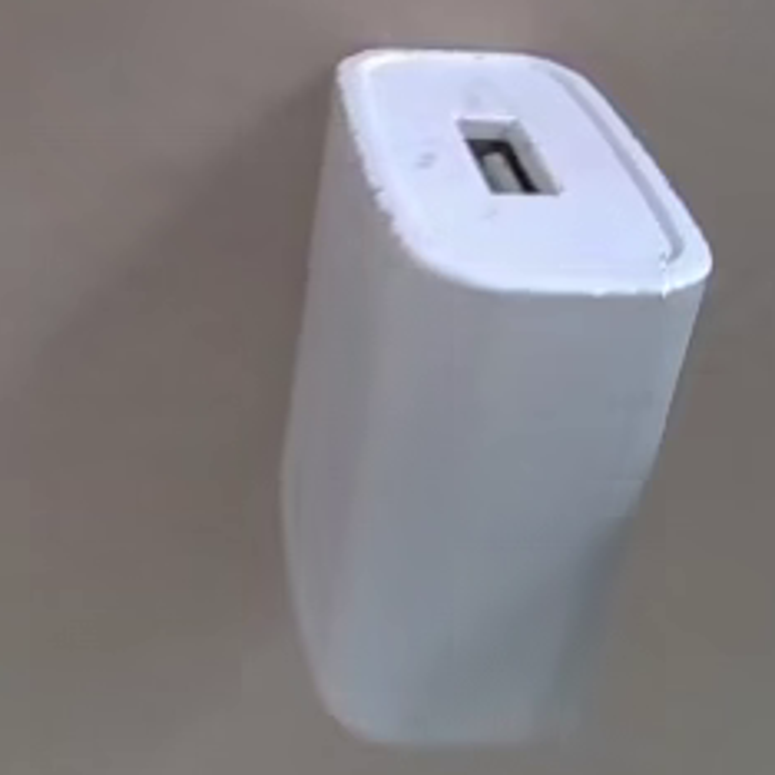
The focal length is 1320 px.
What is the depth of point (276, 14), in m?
0.123
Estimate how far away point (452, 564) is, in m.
0.100
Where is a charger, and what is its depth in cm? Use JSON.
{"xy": [478, 382], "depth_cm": 9.3}
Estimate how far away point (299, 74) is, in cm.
12.6
